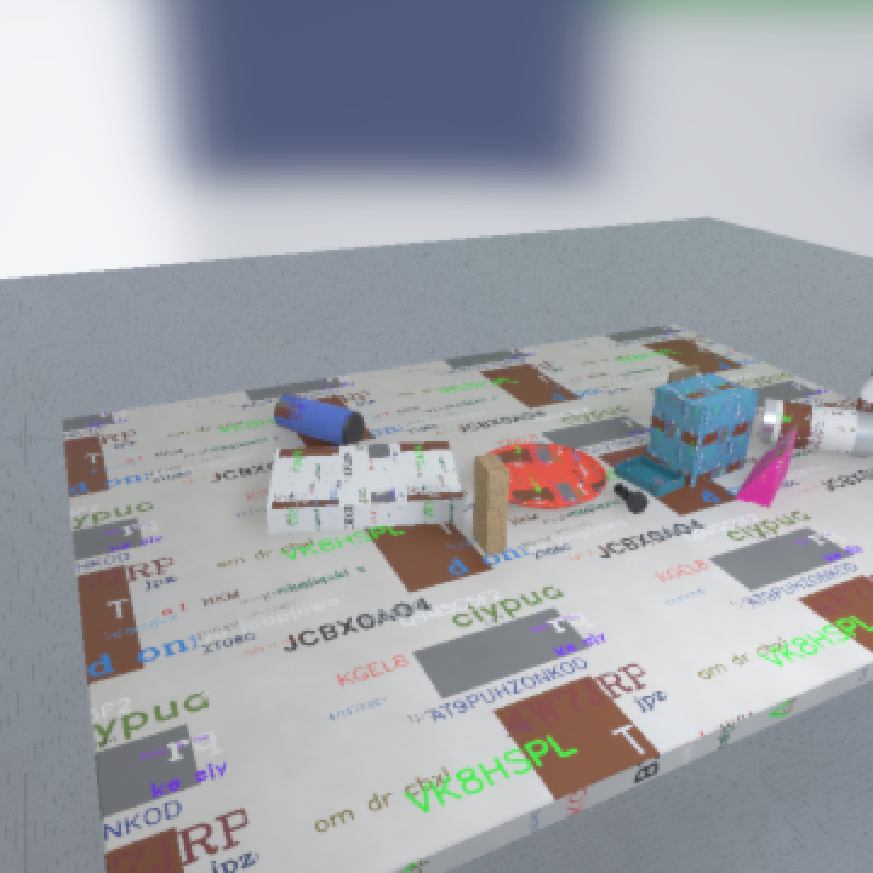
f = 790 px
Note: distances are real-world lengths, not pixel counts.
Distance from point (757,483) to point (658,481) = 12.8 centimeters
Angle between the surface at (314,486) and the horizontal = 0°
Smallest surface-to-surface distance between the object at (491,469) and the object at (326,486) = 3.7 centimeters
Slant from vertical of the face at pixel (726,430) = 0°
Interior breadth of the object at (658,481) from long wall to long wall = 5.0 centimeters
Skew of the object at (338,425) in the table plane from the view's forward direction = 59°
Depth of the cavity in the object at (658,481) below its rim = 1.3 centimeters
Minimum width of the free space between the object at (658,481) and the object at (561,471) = 1.9 centimeters
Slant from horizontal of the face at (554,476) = 0°
